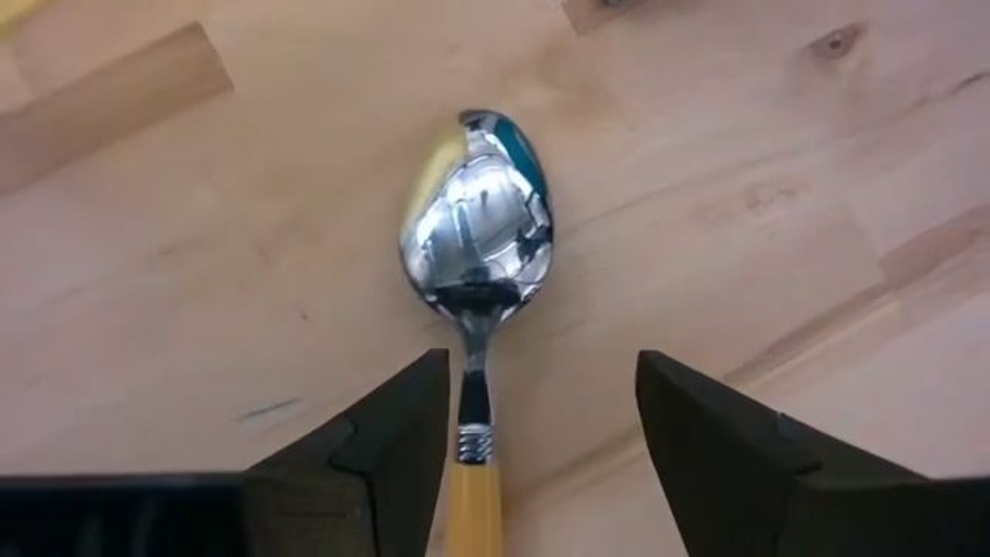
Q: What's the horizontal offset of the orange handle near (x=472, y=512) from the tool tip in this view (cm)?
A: left: 1.7 cm
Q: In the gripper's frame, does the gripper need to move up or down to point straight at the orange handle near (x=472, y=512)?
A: down
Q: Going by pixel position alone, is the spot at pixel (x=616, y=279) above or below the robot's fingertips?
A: above
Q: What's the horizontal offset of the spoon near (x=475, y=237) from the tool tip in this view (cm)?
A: left: 1.6 cm
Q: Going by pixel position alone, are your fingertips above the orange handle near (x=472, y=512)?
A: yes
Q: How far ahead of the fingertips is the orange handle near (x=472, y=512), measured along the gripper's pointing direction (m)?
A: 0.006 m
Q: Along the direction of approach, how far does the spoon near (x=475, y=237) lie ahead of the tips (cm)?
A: 2.8 cm
